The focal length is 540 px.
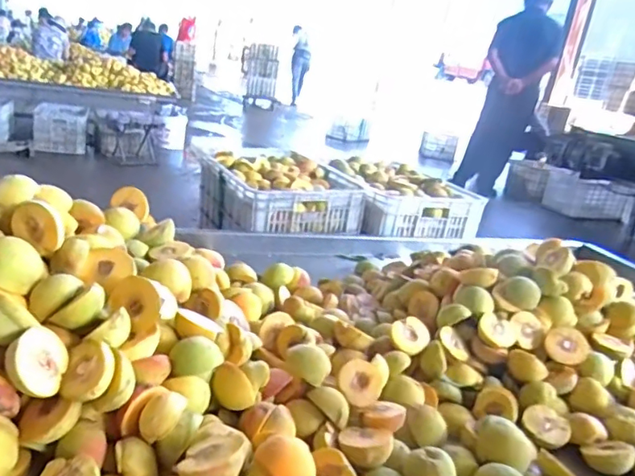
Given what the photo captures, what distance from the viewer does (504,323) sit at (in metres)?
0.910

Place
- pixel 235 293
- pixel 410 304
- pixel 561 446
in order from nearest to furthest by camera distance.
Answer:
1. pixel 561 446
2. pixel 235 293
3. pixel 410 304

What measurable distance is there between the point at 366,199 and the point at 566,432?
2.686 feet

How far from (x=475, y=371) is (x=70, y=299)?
0.604 metres

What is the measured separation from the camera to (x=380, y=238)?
1.503 metres

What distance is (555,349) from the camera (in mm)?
886

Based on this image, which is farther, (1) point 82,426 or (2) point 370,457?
(2) point 370,457

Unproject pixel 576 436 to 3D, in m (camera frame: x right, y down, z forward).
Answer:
(0.358, 0.275, 0.782)

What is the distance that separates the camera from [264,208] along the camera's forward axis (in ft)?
4.436

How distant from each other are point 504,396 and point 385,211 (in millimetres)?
753

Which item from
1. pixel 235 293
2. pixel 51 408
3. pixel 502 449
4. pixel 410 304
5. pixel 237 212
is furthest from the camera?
pixel 237 212

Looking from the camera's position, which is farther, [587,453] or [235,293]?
[235,293]

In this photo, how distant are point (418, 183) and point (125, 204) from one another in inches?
43.43

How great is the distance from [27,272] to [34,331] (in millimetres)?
90

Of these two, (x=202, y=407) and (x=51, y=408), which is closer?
(x=51, y=408)

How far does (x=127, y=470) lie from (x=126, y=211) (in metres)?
0.465

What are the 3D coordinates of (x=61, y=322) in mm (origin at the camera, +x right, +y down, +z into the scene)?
(-255, 85, 524)

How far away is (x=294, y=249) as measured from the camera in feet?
4.446

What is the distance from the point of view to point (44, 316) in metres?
0.537

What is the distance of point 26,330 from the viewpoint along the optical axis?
1.595 feet

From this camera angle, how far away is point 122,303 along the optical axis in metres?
0.595

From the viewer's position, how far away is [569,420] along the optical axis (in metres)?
0.800

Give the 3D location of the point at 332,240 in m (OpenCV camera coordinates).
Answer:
(0.040, 0.005, 1.483)
